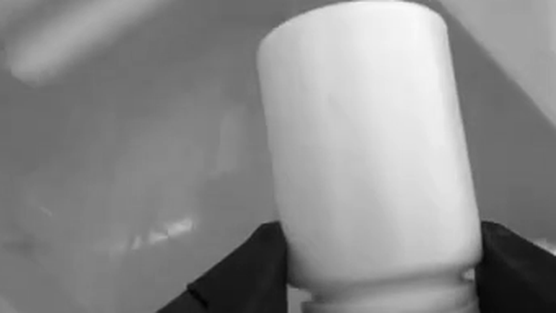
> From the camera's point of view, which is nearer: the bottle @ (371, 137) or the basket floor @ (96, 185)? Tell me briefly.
Going with the bottle.
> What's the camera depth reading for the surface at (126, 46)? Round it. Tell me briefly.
Close to 21 centimetres.
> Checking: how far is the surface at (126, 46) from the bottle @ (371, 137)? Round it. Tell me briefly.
Approximately 15 centimetres.
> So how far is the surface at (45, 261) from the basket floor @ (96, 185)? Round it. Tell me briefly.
Best guess: 3 centimetres.
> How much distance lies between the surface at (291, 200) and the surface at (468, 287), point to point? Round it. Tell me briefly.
Best guess: 3 centimetres.
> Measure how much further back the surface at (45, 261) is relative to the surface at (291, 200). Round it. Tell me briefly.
9 centimetres behind.
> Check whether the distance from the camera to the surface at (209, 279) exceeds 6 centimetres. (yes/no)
yes
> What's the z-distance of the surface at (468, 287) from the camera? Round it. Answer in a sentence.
The depth is 9 centimetres.
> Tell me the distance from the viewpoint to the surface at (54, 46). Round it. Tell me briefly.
Maybe 21 centimetres.
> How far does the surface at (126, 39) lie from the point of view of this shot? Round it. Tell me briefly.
Somewhere near 21 centimetres.
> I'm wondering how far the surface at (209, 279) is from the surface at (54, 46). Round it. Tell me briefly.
Roughly 16 centimetres.
